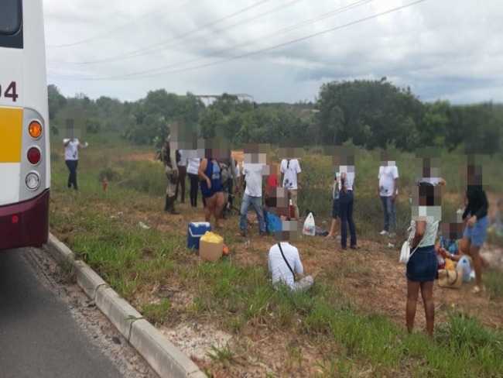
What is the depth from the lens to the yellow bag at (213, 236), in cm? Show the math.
Edge pixels: (201, 236), (223, 241)
Physical size parallel to the image plane: about 30.3 cm
Apparent size = sqrt((223 - 201)^2 + (241 - 236)^2) = 23 px
Focal length: about 450 px
Distance from the camera = focal length * physical size / apparent size = 450 * 30.3 / 23 = 592.8 cm
